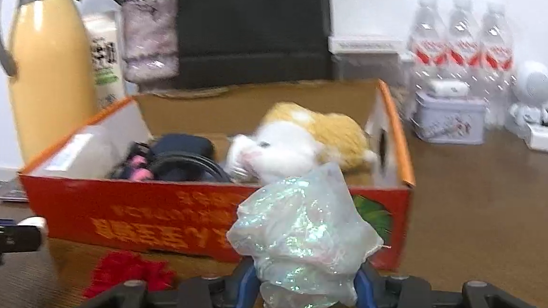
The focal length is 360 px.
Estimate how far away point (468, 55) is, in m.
0.522
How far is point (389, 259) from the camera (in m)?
0.230
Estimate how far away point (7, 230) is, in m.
0.156
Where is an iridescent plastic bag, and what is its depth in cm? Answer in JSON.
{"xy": [303, 233], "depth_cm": 11.9}
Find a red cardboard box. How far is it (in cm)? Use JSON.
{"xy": [187, 218], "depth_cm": 23.1}
